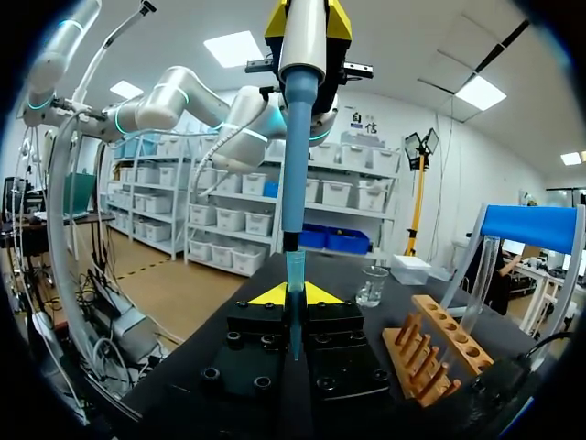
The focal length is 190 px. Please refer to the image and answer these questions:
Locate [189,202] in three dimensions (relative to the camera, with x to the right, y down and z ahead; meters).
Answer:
(-1.299, -0.144, 2.073)

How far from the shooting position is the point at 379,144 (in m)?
2.23

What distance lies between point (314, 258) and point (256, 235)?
1.39m

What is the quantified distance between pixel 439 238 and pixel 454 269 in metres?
0.52

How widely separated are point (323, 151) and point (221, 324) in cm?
189.3

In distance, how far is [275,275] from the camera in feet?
1.71

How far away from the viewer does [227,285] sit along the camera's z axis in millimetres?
1841

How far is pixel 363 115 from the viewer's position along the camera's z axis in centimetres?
224.8

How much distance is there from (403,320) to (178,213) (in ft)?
8.94

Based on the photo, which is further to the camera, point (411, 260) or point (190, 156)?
point (190, 156)

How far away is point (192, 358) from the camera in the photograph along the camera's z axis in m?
0.17

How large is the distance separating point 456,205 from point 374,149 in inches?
64.38

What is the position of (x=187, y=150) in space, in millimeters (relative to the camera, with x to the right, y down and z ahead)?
(-1445, -833, 2160)

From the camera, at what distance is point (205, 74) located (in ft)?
6.85

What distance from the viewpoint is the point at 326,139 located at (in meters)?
2.33

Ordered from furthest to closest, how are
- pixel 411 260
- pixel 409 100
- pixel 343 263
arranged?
pixel 409 100 > pixel 343 263 > pixel 411 260

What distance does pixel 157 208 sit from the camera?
2278 millimetres

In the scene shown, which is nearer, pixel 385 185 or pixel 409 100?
pixel 385 185

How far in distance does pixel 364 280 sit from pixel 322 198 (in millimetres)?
1627

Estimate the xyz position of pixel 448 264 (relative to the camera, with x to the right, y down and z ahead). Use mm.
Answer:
(2219, 738, 2121)

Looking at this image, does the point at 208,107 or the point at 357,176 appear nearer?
the point at 208,107

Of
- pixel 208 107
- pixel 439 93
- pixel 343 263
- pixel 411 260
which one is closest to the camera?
pixel 208 107

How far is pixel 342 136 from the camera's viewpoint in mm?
2300
